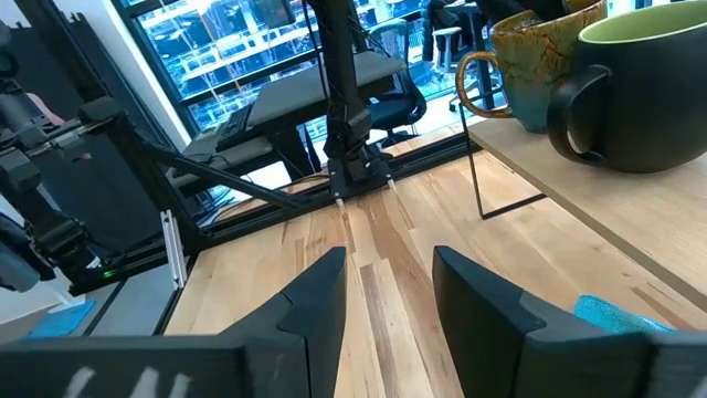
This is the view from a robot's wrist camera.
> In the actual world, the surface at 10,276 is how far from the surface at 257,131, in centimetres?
Best guess: 225.7 centimetres.
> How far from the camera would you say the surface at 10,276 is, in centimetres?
It's 219.8 centimetres away.
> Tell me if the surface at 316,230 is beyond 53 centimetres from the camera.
yep
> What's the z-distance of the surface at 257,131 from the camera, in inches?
Somewhere near 44.2 inches.
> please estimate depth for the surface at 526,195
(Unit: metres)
0.557 metres or so.
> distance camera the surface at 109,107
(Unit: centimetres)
Its depth is about 58.8 centimetres.
